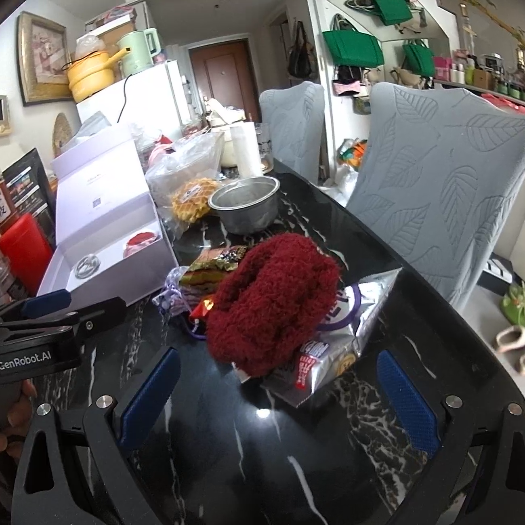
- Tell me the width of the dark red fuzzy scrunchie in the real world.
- 3.6 in
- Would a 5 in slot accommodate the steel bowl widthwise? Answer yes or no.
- Yes
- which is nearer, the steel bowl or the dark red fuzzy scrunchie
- The dark red fuzzy scrunchie
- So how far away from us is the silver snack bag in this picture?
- 6.0 in
